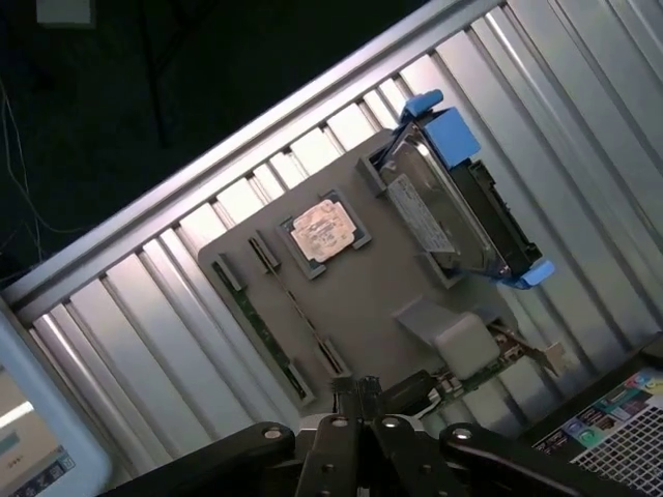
Pixel (542, 373) and pixel (559, 363) differ in depth, and the closer of them is pixel (559, 363).
The photo places pixel (400, 420) at a depth of 10.8 cm.
A string stretched from pixel (542, 373) to pixel (400, 420) would measure 32.5 cm.
From where the picture was taken, pixel (491, 18) is about 36.9 cm away.
The distance between the camera and pixel (81, 386) comes out to 36.0 cm.
